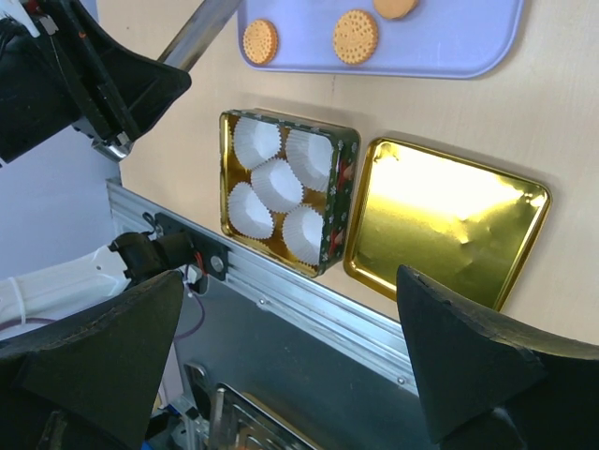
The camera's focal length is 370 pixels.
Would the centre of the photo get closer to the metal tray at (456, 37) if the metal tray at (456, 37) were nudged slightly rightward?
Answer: no
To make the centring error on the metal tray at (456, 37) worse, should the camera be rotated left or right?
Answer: left
